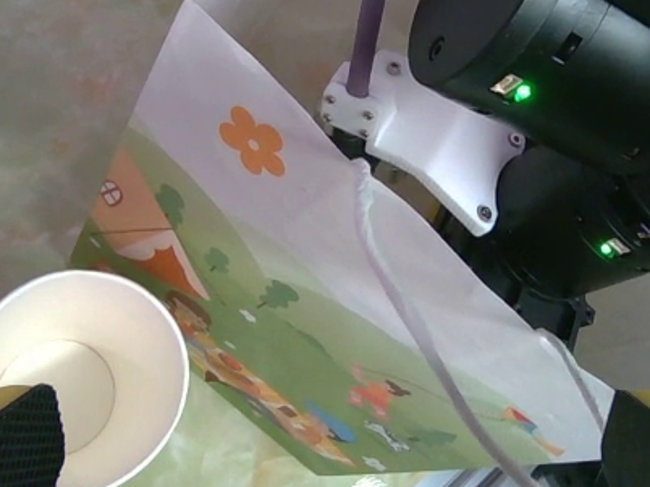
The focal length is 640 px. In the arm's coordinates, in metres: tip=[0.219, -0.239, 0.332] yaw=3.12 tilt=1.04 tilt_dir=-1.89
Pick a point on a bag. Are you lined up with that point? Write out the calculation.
Bag: at (275, 279)
Where the gripper would land if it went straight down: (93, 455)
Gap right in the image ≈ 0.039 m
Gap up in the image ≈ 0.058 m
Image right, in the arm's axes = (cos(yaw), sin(yaw)) = (cos(3.12), sin(3.12)) = (-1.000, 0.022)
Image up, in the arm's axes = (-sin(yaw), cos(yaw)) = (-0.022, -1.000)
Move = gap right × image right + gap up × image up = 0.039 × (-1.000, 0.022) + 0.058 × (-0.022, -1.000) = (-0.040, -0.057) m
Goal = tip + move = (0.219, -0.239) + (-0.040, -0.057) = (0.179, -0.296) m
Length of the move = √((-0.040)² + (-0.057)²) = 0.070 m
Lined up (within 0.02 m)? 0.070 ≥ 0.02, so no
